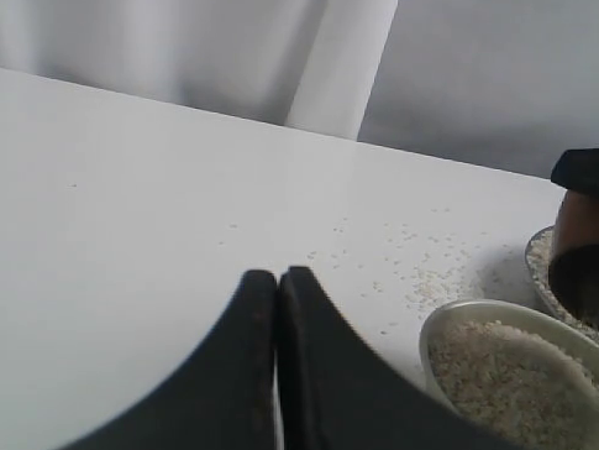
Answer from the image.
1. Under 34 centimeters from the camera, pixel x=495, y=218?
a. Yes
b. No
b.
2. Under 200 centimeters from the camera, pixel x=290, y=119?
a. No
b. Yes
b.
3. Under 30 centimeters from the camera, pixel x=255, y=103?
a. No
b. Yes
a.
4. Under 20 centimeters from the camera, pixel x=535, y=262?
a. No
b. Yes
a.
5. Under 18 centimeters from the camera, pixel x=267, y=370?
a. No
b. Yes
b.
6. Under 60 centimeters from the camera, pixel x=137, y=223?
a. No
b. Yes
b.
